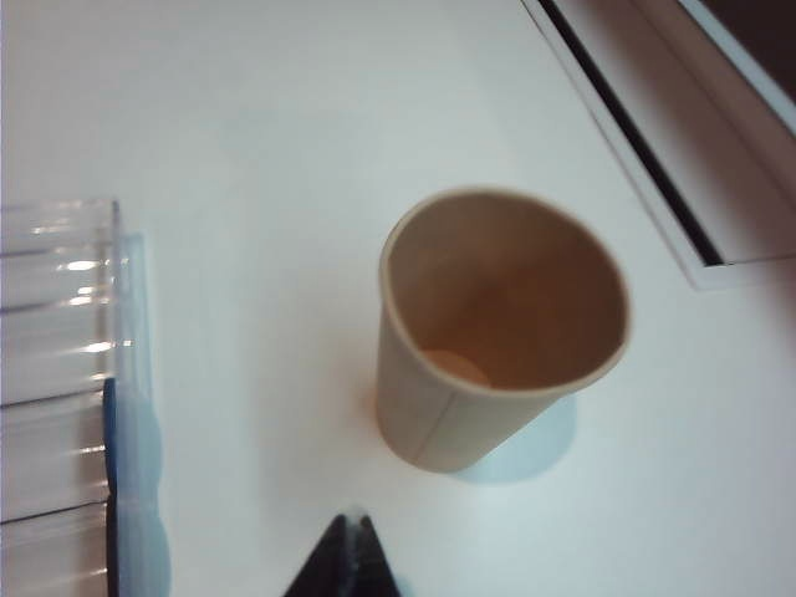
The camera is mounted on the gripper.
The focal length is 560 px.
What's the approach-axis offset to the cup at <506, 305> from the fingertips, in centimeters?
12.1 centimeters
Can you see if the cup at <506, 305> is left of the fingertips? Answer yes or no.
No
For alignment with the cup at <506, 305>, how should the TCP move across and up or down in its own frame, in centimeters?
Right 4.5 centimeters / down 3.4 centimeters
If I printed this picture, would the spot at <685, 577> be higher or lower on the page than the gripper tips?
Lower
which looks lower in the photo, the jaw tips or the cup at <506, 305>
The jaw tips
